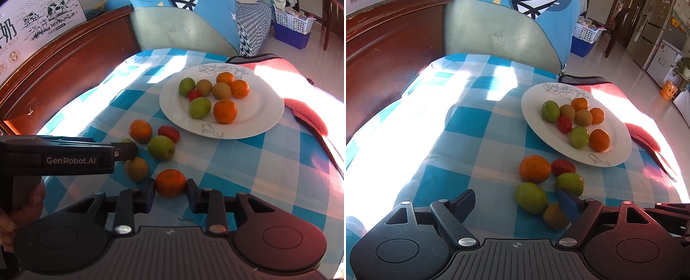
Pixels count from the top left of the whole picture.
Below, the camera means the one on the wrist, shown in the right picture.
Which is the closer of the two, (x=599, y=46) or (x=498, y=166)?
(x=498, y=166)

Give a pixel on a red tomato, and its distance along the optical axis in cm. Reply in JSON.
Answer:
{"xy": [562, 167], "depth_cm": 19.4}

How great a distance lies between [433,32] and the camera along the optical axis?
11.53 inches

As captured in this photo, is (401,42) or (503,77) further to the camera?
(503,77)

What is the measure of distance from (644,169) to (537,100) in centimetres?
23.0

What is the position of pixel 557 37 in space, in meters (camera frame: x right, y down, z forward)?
(0.088, -0.235, 0.336)

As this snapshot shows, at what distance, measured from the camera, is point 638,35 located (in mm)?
2314

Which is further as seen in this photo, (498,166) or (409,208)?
(498,166)

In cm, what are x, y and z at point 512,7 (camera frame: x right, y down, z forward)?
(-1.1, -29.2, 29.4)

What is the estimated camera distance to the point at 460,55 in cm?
37.3

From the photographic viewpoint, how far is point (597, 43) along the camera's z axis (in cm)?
230.9

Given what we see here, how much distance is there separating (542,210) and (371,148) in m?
0.242

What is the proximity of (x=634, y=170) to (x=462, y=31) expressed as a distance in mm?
473

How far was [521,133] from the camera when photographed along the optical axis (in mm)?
241

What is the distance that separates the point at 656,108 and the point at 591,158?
5.827ft

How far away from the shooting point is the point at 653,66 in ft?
6.535

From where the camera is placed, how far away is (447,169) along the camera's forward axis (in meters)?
0.184

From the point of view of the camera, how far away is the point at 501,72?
1.170ft

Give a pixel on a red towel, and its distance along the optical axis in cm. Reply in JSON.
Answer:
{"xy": [642, 134], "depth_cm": 27.2}

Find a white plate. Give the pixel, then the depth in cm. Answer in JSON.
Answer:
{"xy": [536, 129], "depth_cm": 22.9}
